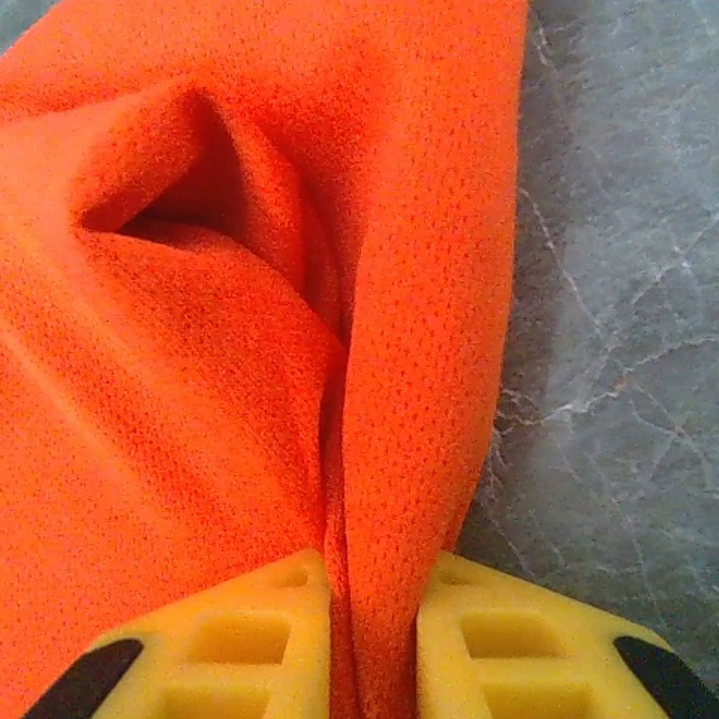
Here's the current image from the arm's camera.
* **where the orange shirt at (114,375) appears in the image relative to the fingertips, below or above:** above
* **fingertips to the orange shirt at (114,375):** 0.052 m
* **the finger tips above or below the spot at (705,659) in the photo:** above
